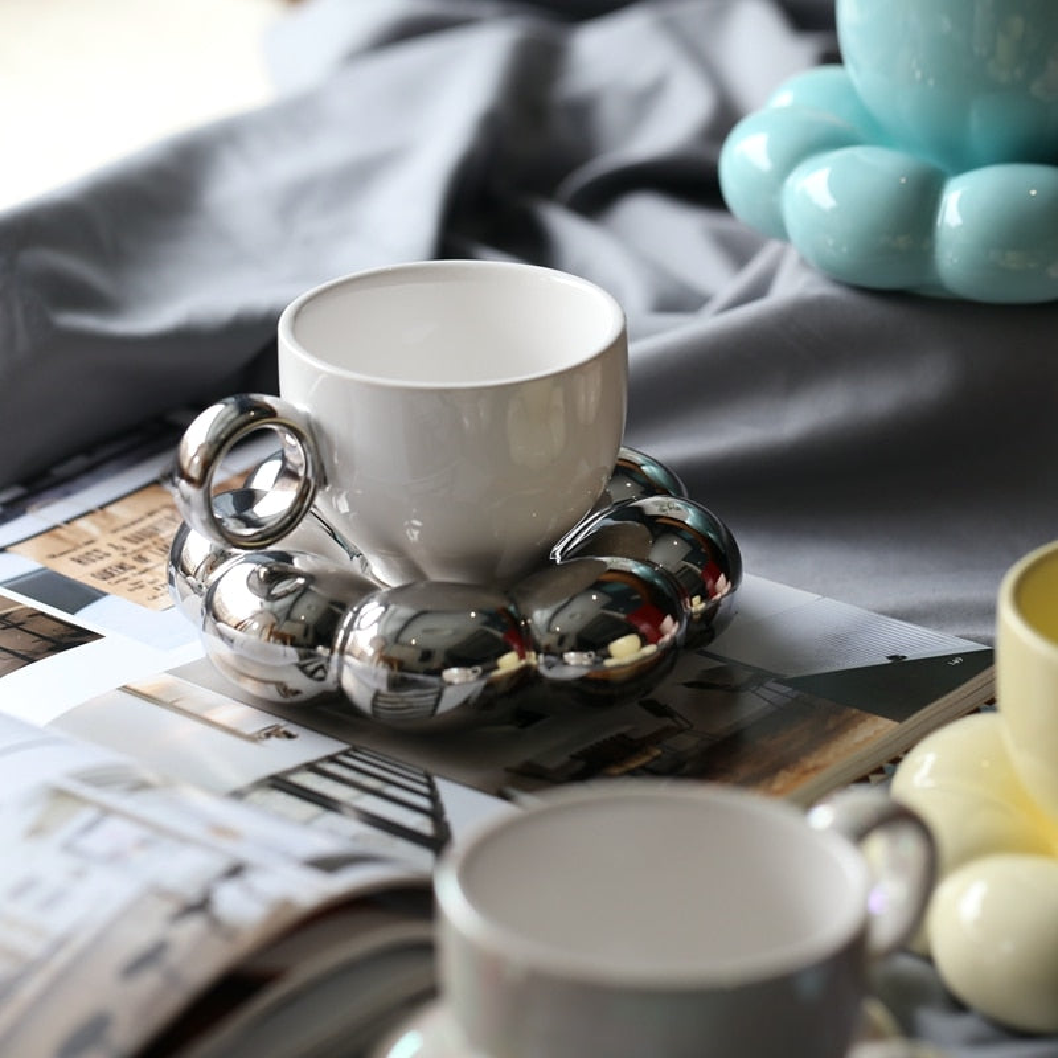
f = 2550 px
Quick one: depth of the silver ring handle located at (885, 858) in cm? 53.2cm
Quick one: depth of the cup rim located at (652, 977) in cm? 47.4cm
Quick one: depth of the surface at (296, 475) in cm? 66.5cm
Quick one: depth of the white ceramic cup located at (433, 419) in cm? 64.1cm
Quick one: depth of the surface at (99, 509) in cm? 84.8cm
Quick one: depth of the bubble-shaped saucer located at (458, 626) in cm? 63.7cm
